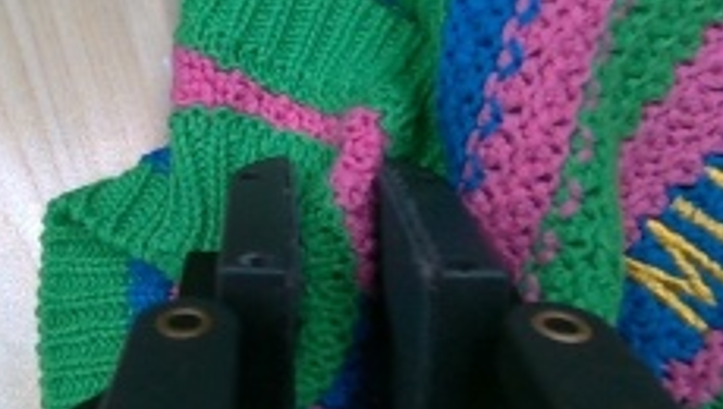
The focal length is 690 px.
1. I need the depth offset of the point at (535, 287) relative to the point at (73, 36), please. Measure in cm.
Roughly -5.4cm.
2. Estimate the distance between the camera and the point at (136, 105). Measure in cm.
About 13.1cm from the camera.
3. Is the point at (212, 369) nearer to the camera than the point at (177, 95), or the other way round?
The point at (212, 369) is the nearer one.
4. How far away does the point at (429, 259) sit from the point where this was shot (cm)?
Looks like 7.2cm.
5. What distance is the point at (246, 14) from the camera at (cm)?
Somewhere near 10.5cm.
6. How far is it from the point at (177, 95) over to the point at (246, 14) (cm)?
It's about 1.7cm.
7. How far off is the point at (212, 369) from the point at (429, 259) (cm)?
I'd say 2.5cm.
